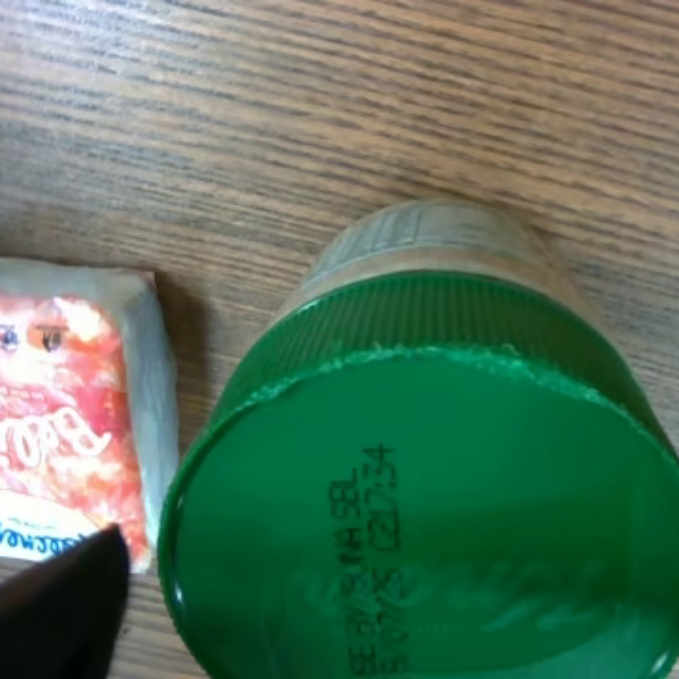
[request] left or right to line up w/ the packet seen at x=29, y=342?
[reply] left
[request] How far is the green lid seen at x=434, y=525 from my fingertips? No need to be exact. Say it as you would aloud.
[reply] three centimetres
[request] fingertips to the packet seen at x=29, y=342, forward component along the tool axis only? No need to be exact. Say it as you would aloud.
[reply] four centimetres
